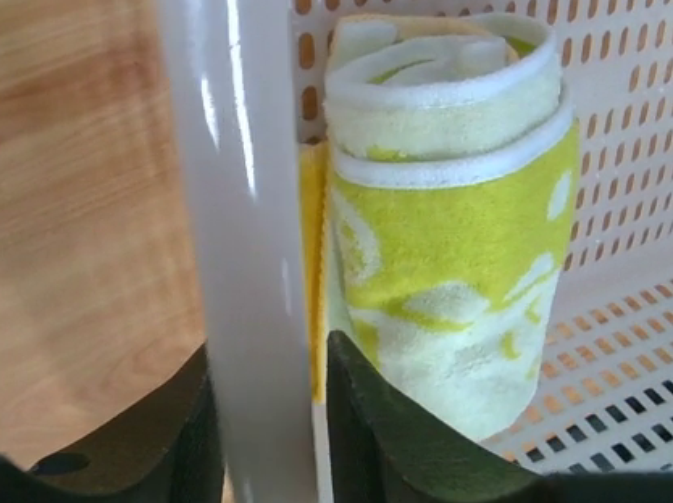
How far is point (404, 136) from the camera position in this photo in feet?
0.506

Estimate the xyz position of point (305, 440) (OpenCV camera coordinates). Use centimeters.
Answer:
(-0.6, 3.7, 12.2)

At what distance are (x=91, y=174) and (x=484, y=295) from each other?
0.389 ft

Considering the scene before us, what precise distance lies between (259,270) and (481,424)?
13.3 centimetres

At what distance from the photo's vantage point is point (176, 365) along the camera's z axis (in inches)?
8.68

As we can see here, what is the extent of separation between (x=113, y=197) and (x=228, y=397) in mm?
95

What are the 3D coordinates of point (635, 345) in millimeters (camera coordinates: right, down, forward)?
(131, 42, 287)

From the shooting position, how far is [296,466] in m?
0.123

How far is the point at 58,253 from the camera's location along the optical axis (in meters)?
0.183

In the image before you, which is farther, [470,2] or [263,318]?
[470,2]

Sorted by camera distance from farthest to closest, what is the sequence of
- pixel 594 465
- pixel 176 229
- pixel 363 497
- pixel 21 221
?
pixel 594 465 > pixel 176 229 > pixel 21 221 > pixel 363 497

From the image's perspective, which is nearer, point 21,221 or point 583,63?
point 21,221

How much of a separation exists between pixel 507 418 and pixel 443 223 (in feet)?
0.309

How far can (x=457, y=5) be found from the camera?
0.697 feet

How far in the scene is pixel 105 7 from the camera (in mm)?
162

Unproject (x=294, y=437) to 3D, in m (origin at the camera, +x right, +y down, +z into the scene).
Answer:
(-0.008, 0.036, 0.120)

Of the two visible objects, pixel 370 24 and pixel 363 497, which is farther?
pixel 370 24

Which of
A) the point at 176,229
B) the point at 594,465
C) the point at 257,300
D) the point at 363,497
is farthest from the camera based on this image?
the point at 594,465

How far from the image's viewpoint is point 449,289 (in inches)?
7.00

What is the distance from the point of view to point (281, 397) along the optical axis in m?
0.116

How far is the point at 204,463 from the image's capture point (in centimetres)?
9.4

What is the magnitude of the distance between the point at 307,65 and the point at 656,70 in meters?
0.161
